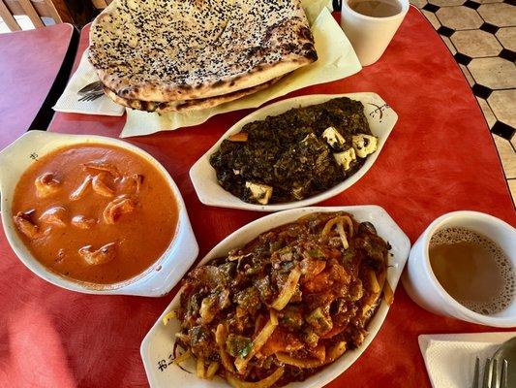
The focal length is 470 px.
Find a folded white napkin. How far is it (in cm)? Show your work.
Position in the image: (79, 83)
Endpoints: (71, 78), (104, 114)
Span in pixels = sqrt((104 - 71)^2 + (114 - 78)^2) = 49 px
Physical span: about 6.5 cm
Distance = focal length * physical span / span in pixels = 470 * 6.5 / 49 = 62.3 cm
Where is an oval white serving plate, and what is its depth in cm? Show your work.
Position in the image: (227, 199)
Endpoints: (196, 189), (393, 112)
Span in pixels = sqrt((393 - 196)^2 + (189 - 112)^2) = 212 px
Physical span: about 24.0 cm
Distance = focal length * physical span / span in pixels = 470 * 24.0 / 212 = 53.2 cm
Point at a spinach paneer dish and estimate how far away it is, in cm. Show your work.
Position in the image: (295, 153)
Endpoints: (218, 178), (369, 130)
Span in pixels = sqrt((369 - 218)^2 + (178 - 130)^2) = 158 px
Physical span: about 17.4 cm
Distance = focal length * physical span / span in pixels = 470 * 17.4 / 158 = 51.8 cm
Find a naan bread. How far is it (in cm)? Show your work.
Position in the image: (187, 102)
Endpoints: (115, 102), (280, 79)
Span in pixels = sqrt((280 - 115)^2 + (102 - 79)^2) = 167 px
Physical span: about 19.9 cm
Distance = focal length * physical span / span in pixels = 470 * 19.9 / 167 = 56.0 cm
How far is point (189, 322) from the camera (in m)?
0.42
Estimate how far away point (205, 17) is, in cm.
64.8
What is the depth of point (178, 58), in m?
0.61
